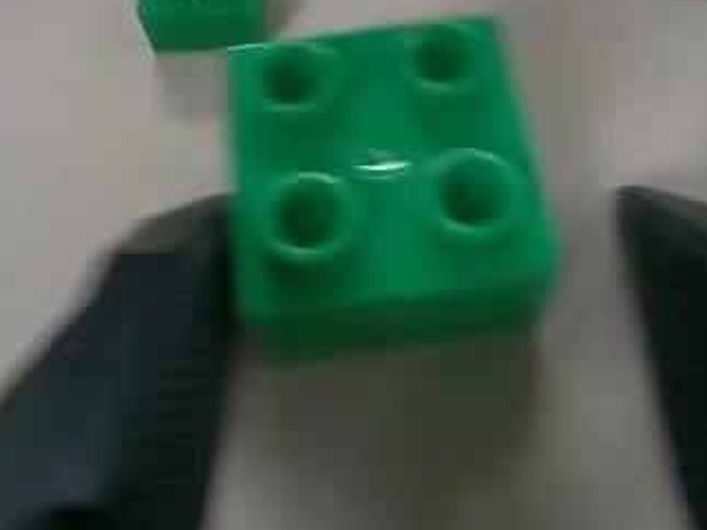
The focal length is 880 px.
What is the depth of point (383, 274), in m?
0.083
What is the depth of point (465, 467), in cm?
9.0
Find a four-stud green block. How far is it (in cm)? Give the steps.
Location: (385, 171)
Opposite edges: (362, 30), (404, 345)
Span in pixels = √((404 − 362)² + (345 − 30)²) = 318 px
Real span ≈ 3.4 cm
Depth = focal length × real span ÷ span in pixels = 880 × 3.4 ÷ 318 = 9.4 cm
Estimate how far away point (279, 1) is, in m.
0.121
